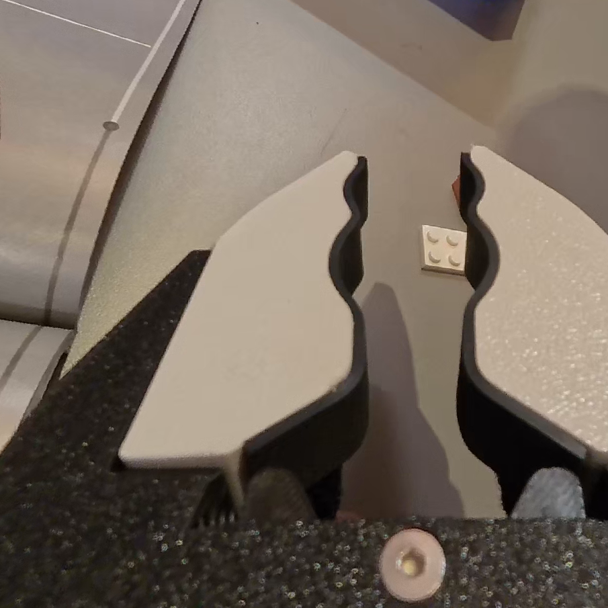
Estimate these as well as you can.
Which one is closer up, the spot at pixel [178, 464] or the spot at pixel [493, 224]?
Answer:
The spot at pixel [178, 464]
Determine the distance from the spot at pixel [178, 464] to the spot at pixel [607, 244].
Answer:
~7 cm
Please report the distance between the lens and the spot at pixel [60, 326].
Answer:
~15 cm
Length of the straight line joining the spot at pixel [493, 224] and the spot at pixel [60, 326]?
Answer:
~11 cm
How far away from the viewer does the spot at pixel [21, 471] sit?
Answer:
~7 cm
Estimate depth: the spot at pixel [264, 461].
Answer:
~7 cm
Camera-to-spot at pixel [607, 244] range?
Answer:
~9 cm
